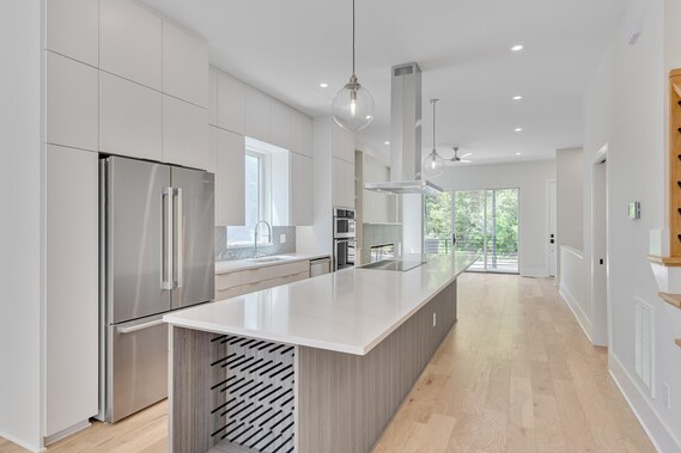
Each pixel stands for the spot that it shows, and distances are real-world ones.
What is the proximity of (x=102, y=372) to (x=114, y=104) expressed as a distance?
66.6 inches

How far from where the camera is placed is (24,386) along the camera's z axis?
2179 millimetres

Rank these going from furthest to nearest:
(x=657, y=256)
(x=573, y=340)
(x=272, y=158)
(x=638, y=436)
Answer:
(x=272, y=158)
(x=573, y=340)
(x=638, y=436)
(x=657, y=256)

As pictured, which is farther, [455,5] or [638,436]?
[455,5]

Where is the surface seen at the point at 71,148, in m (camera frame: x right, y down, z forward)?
(-1.56, -0.45, 2.22)

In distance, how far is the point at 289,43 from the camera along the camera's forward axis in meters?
3.25

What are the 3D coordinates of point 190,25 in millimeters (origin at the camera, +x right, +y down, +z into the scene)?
(-1154, -1553, 2950)

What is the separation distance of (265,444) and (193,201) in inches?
69.7

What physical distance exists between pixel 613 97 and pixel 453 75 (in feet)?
4.69

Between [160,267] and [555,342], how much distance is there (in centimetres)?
384

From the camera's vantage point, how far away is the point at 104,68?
7.84ft

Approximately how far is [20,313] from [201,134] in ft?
5.58

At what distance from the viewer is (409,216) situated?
9268 millimetres

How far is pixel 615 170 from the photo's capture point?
297 cm

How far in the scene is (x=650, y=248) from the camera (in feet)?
6.89

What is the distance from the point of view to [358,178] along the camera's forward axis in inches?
263

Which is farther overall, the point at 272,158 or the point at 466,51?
the point at 272,158

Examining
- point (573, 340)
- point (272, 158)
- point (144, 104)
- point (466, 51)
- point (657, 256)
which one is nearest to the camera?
point (657, 256)

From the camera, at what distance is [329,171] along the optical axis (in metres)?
5.25

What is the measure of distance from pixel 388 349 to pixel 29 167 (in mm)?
2309

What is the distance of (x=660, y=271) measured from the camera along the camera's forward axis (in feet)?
5.84

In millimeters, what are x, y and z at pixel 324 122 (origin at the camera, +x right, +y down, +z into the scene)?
(-218, -1466, 5361)

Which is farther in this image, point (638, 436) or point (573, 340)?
point (573, 340)
